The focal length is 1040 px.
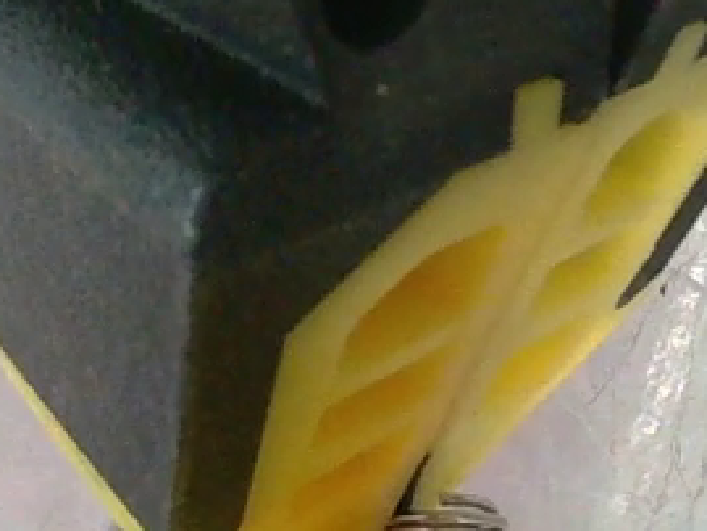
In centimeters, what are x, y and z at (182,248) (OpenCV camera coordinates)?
(-0.7, -0.1, 4.4)

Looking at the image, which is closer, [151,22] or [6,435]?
[151,22]

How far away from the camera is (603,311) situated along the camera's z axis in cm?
8.7

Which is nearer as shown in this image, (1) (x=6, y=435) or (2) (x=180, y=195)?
(2) (x=180, y=195)

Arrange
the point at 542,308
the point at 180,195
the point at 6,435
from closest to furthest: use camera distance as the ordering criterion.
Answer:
the point at 180,195 < the point at 542,308 < the point at 6,435

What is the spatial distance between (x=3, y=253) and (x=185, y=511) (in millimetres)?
21

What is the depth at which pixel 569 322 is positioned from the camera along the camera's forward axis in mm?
83

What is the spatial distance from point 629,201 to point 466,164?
22 millimetres

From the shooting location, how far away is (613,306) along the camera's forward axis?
3.43 inches

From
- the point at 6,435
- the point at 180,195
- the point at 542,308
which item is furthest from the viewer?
the point at 6,435

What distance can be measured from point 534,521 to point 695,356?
0.143ft

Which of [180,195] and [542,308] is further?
[542,308]

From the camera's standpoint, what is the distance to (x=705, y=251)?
0.592ft

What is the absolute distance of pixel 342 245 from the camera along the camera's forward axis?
50 mm

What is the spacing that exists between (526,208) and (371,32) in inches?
0.72

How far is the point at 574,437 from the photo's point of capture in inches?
7.53

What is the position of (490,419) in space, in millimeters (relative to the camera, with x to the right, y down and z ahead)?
(12, 13, 90)

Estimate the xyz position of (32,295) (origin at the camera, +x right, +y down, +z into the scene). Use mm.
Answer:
(-21, 2, 68)

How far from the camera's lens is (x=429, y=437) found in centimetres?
8.2

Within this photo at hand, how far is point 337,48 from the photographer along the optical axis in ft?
0.14

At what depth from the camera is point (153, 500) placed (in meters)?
0.07

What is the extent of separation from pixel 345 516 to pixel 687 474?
108 mm
